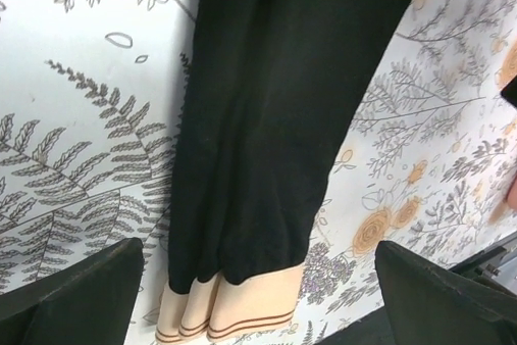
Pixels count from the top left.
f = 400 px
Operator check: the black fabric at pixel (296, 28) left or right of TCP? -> right
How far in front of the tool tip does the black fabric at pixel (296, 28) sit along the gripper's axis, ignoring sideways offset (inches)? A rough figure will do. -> 2
